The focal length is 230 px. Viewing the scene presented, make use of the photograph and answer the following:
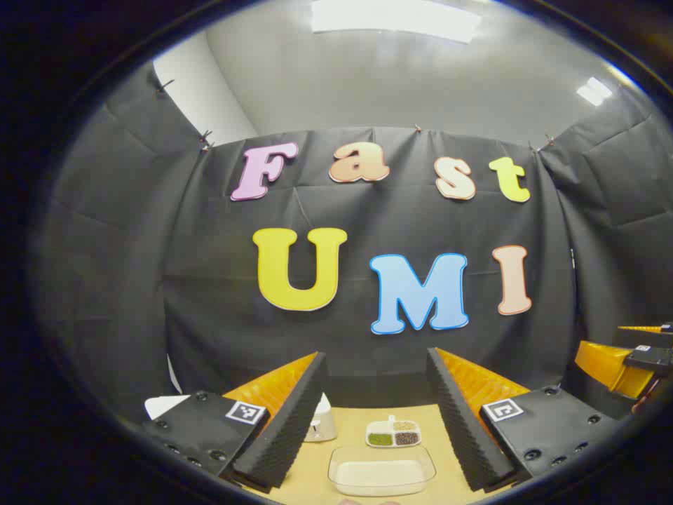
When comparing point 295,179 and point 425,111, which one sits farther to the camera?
point 425,111

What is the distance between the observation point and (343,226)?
0.858 m

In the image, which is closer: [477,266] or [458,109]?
[477,266]

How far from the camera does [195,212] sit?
3.040 ft

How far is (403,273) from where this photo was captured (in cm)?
79.1

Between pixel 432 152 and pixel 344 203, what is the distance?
1.697 feet

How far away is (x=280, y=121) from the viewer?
2.170 meters

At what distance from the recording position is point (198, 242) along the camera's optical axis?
0.888 meters

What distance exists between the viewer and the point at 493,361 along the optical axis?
66.4cm

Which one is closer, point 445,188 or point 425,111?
point 445,188

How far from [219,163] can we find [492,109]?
251.4 cm

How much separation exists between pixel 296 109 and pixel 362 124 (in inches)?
30.88

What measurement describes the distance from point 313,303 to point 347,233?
323mm

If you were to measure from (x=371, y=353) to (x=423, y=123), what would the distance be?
8.179 feet

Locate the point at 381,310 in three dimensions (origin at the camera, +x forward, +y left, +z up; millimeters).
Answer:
(776, -157, -239)

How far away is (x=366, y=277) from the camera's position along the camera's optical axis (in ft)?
2.659

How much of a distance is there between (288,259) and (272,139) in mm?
745

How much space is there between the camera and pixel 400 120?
198.7 centimetres

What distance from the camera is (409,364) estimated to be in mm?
722

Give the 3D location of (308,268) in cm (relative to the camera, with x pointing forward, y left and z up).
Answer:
(84.2, 10.6, -7.0)

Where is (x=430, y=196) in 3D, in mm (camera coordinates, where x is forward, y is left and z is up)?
(840, -382, 267)
